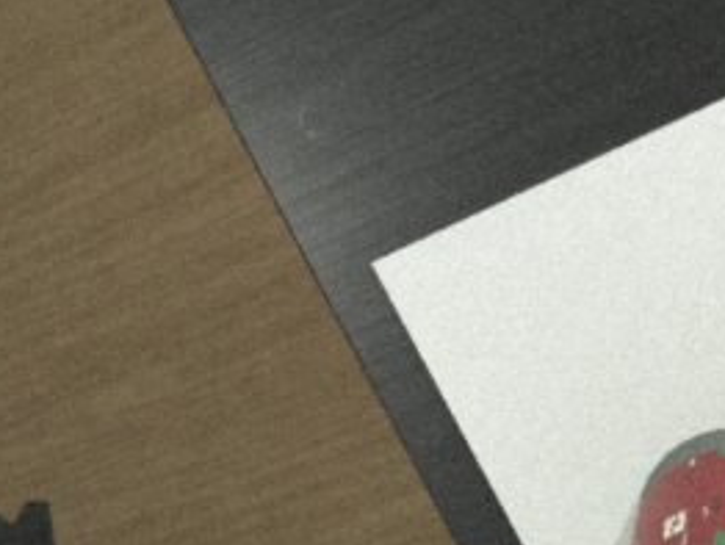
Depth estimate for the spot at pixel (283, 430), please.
around 146.0 centimetres
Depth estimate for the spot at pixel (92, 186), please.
around 143.7 centimetres
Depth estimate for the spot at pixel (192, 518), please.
around 153.2 centimetres
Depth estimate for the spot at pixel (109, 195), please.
around 143.4 centimetres
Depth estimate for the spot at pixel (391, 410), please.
around 41.4 centimetres
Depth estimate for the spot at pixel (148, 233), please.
around 143.4 centimetres
